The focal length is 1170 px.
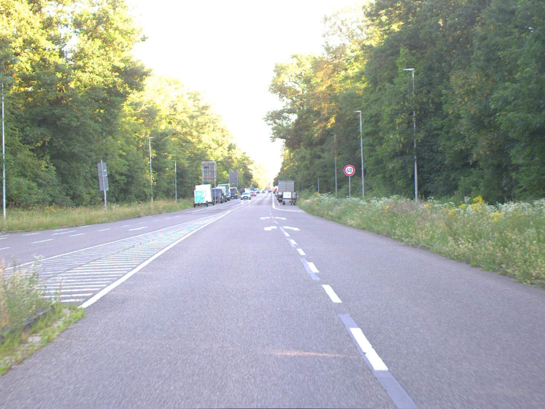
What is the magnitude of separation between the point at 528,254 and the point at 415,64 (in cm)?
5261

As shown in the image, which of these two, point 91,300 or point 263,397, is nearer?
point 263,397

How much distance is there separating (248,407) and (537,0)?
3196 centimetres

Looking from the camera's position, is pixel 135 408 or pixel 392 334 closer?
pixel 135 408

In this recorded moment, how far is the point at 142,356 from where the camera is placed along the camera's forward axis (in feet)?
35.6

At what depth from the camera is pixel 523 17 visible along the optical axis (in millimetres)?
42526

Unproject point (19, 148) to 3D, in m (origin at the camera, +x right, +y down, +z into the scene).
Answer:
(-15.40, -3.36, 70.90)

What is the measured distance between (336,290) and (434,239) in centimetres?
1410

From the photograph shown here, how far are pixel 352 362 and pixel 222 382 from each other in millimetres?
1529

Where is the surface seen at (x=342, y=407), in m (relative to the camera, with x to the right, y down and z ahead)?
(0.50, 1.44, 8.35)

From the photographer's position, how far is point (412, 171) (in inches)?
2969

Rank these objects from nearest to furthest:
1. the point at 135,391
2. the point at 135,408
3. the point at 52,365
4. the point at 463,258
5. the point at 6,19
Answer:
the point at 135,408
the point at 135,391
the point at 52,365
the point at 463,258
the point at 6,19

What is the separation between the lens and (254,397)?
8.70 metres

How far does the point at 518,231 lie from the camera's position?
22093 mm

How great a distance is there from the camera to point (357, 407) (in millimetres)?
8342

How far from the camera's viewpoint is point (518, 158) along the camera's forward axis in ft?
151

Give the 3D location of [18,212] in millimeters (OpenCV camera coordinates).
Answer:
(-15193, 468, 69879)

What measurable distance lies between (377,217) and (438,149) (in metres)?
19.8

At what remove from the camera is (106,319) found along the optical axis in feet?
46.2

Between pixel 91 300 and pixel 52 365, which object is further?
pixel 91 300

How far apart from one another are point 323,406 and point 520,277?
1298cm

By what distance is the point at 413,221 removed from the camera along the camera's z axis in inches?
1510

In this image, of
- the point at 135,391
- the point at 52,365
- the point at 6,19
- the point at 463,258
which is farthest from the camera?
the point at 6,19
